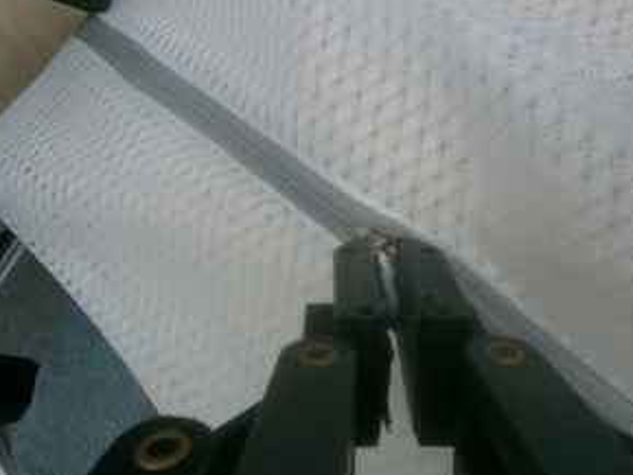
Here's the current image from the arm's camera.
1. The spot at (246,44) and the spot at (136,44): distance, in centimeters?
approx 6.1cm
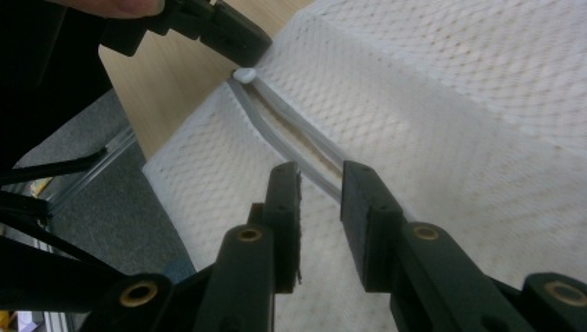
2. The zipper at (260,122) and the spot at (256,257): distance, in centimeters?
approx 13.0cm
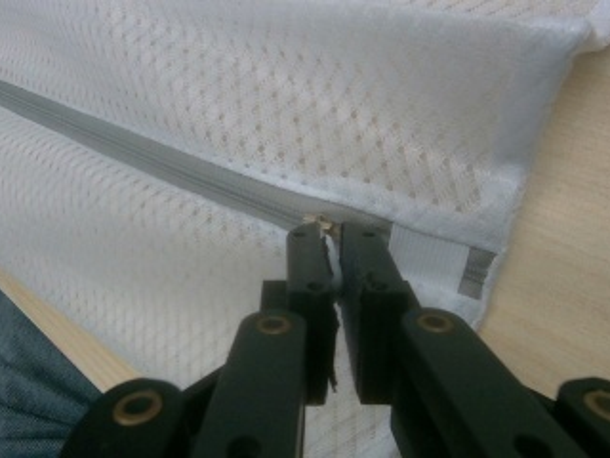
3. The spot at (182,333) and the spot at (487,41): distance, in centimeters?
approx 15.8cm
